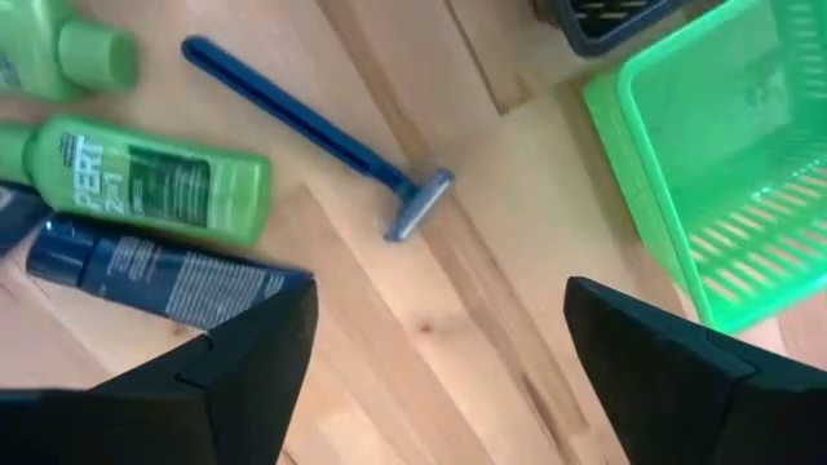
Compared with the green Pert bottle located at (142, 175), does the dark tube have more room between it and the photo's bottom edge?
no
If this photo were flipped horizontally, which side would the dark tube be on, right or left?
right
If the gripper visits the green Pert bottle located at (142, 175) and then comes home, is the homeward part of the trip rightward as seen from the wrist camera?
yes
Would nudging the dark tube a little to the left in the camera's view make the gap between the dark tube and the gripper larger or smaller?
larger
